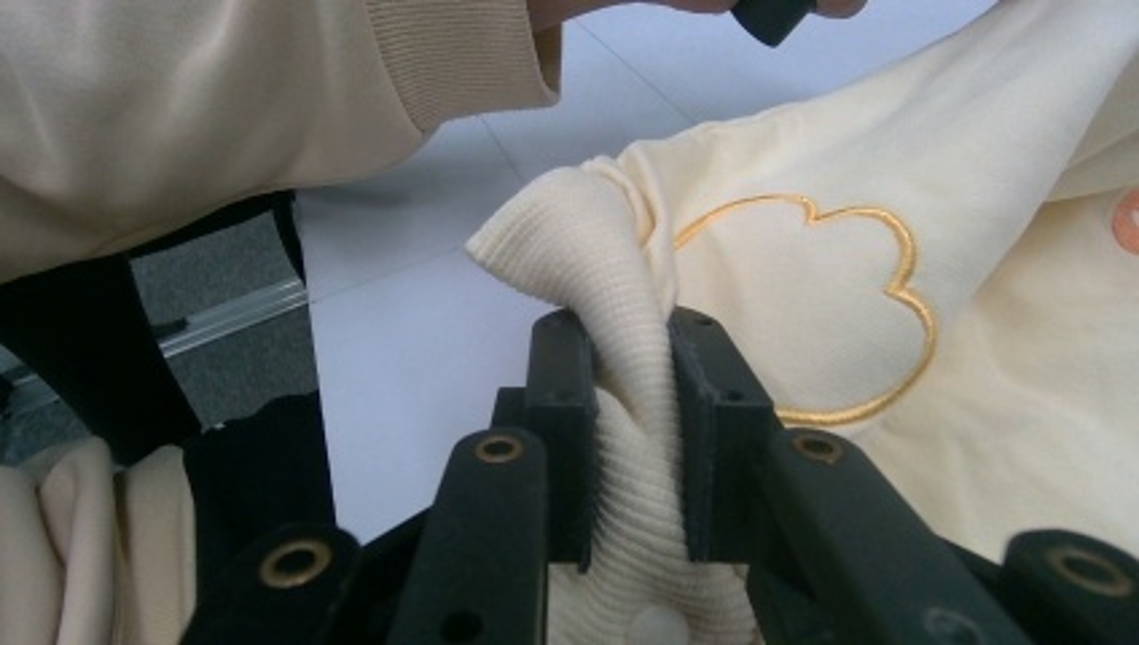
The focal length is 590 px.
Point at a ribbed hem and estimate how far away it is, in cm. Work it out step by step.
Location: (468, 63)
Endpoints: (385, 65), (560, 65)
Size in the image = 560 - 385 = 175 px
Real size: about 6.8 cm
Distance = focal length * real size / size in the image = 590 * 6.8 / 175 = 22.9 cm
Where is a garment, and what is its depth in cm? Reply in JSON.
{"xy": [192, 106], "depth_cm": 20.6}
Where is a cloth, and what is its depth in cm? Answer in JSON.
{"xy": [890, 221], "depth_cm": 12.9}
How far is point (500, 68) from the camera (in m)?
0.211
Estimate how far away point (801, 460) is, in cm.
6.8
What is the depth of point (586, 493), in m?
0.077
